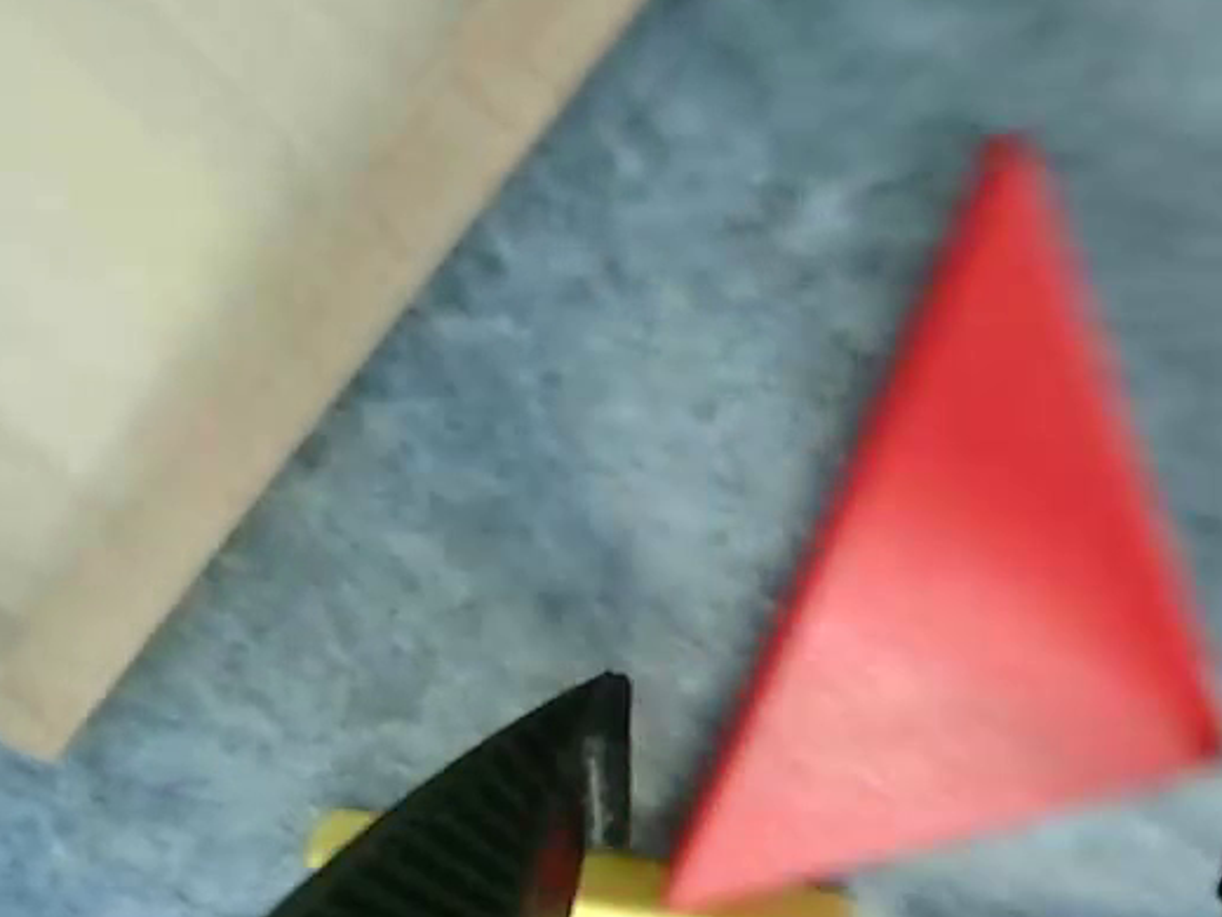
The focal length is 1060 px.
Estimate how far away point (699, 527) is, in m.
0.115
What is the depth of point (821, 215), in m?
0.099
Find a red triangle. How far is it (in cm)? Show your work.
Position in the image: (976, 560)
Edge pixels: (826, 518), (1217, 691)
Size in the image = √((1217 − 826)² + (691 − 518)²) = 428 px
Physical size ≈ 4.4 cm
Distance from the camera = focal length × physical size ÷ size in the image = 1060 × 4.4 ÷ 428 = 10.9 cm
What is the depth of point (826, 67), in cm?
9.4
